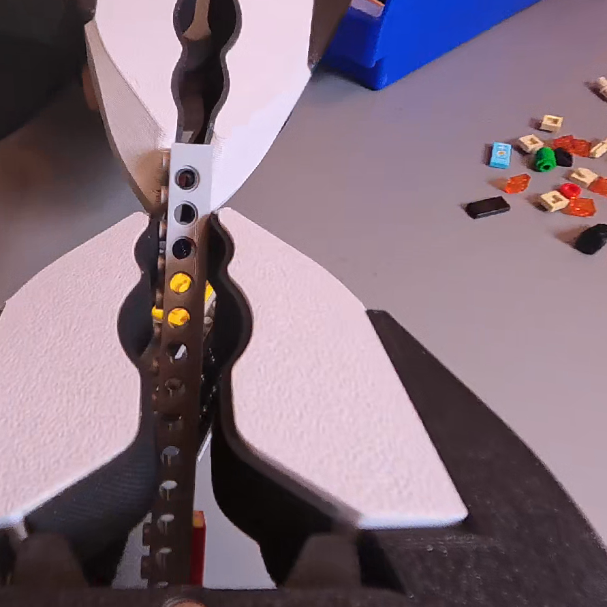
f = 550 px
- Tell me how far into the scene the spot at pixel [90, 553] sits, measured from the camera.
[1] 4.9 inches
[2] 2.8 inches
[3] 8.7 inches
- [2] 2.8 inches
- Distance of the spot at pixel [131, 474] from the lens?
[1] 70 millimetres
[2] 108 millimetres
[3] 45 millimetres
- [1] 70 millimetres
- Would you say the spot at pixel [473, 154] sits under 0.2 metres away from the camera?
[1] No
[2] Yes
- [1] No
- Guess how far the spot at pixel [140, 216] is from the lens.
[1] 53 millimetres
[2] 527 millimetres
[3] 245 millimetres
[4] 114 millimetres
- [4] 114 millimetres
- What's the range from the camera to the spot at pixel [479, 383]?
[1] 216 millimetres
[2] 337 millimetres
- [1] 216 millimetres
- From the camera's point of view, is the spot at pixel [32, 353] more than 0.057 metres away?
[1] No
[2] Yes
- [2] Yes
